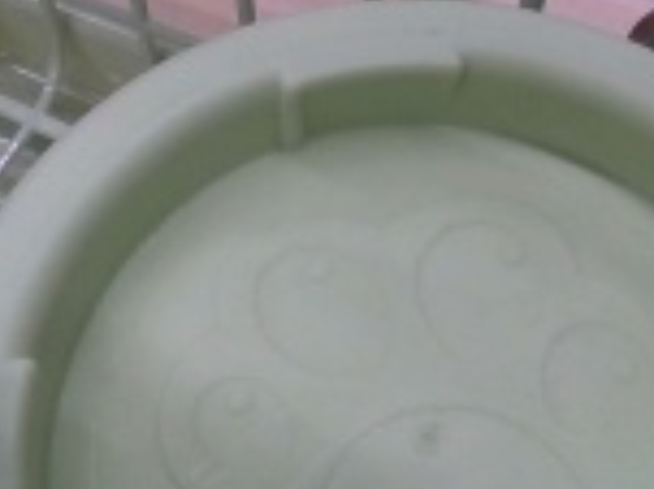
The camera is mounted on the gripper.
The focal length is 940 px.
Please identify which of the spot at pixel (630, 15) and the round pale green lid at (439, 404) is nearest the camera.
Looks like the round pale green lid at (439, 404).
